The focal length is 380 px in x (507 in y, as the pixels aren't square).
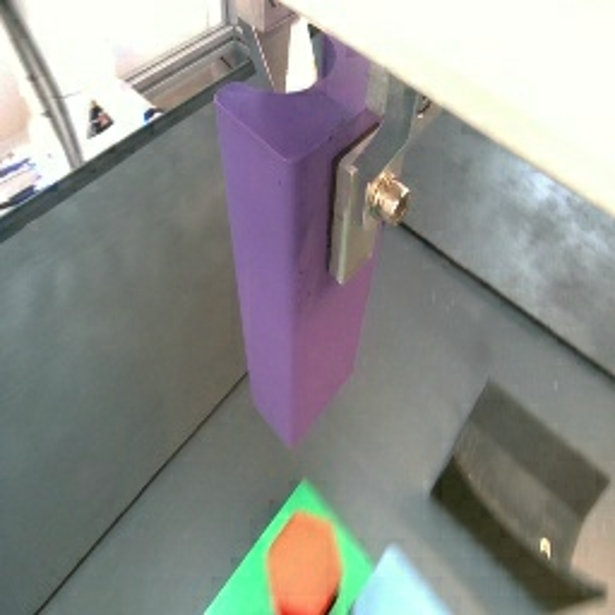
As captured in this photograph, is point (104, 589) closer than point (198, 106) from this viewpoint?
Yes

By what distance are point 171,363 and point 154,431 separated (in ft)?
0.171

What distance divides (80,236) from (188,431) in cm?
17.6

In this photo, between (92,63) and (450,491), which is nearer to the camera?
(450,491)

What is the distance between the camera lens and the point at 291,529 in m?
0.260

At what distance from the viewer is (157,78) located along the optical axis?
2.755 ft

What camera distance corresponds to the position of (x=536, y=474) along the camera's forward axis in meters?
0.369

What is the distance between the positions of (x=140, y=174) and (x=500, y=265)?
0.434 m

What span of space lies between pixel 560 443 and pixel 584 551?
0.074 m

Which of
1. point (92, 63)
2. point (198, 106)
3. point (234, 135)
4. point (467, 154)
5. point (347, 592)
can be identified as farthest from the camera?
point (467, 154)

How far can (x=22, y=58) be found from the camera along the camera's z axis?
41.0cm

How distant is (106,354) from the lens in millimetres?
350

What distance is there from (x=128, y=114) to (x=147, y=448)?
0.419 m

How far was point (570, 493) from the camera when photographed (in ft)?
1.167

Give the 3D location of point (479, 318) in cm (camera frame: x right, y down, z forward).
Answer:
(22.6, 0.8, 47.3)

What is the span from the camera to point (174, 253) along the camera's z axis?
38.5cm

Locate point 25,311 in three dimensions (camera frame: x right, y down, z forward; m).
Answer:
(-0.235, 0.001, 0.318)

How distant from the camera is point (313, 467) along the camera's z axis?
0.385 m

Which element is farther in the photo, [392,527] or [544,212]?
[544,212]

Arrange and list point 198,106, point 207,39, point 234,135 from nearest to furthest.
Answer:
point 234,135 < point 198,106 < point 207,39

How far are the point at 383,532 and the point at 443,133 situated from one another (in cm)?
39.9

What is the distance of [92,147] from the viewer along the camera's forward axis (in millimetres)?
480

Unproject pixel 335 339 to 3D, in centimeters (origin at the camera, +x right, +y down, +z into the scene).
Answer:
(1.9, 1.2, 20.7)
